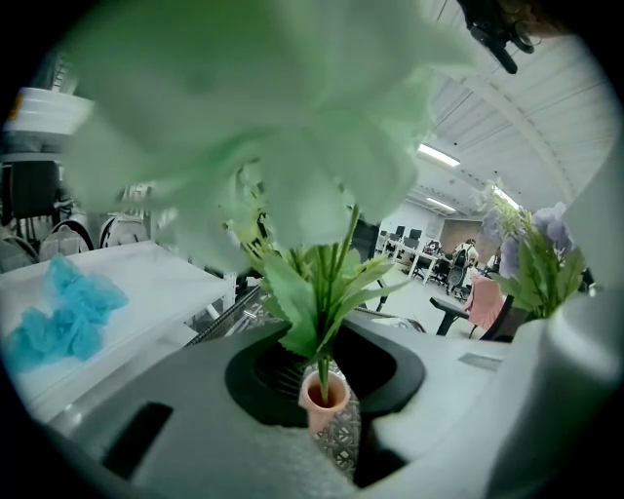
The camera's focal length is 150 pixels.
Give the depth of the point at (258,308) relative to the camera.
Roughly 0.387 metres
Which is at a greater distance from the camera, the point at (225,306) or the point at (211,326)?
The point at (225,306)
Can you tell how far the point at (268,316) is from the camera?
Roughly 0.371 metres
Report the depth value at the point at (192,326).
Roughly 0.641 metres
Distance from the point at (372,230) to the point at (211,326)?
Roughly 1.137 metres
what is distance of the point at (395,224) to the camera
Roughly 3.890 metres
